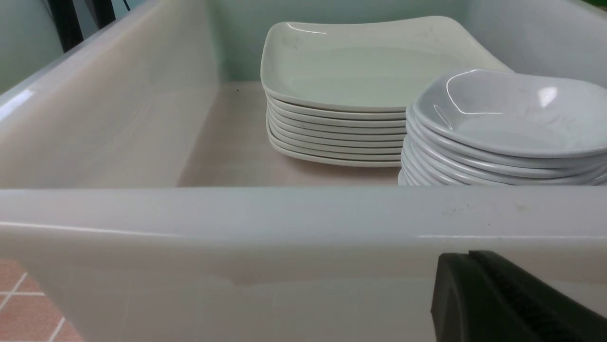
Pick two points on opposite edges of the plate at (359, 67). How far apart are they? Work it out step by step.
Real size ≈ 24.4 cm
Edges: (260, 70), (499, 60)
Size in pixels = √((499 - 260)² + (70 - 60)²) = 239 px
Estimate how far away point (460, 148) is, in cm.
25.3
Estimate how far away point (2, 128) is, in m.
0.21
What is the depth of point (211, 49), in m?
0.57
